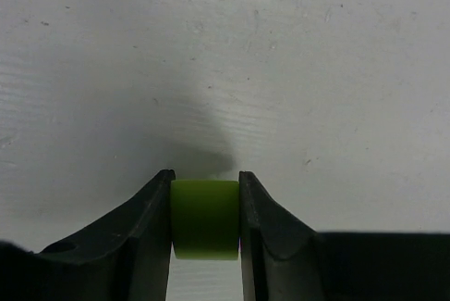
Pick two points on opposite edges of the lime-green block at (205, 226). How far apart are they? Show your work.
True size ~ 2.9 cm
Endpoints: (205, 180), (205, 259)
Apparent size = 259 - 180 = 79 px
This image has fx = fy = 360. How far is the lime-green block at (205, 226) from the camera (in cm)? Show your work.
Distance from the camera = focal length * true size / apparent size = 360 * 2.9 / 79 = 13.2 cm
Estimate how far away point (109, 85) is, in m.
0.13
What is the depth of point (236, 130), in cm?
15.2
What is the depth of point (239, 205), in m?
0.12
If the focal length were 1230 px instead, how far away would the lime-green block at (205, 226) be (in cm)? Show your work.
Distance from the camera = focal length * true size / apparent size = 1230 * 2.9 / 79 = 45.2 cm
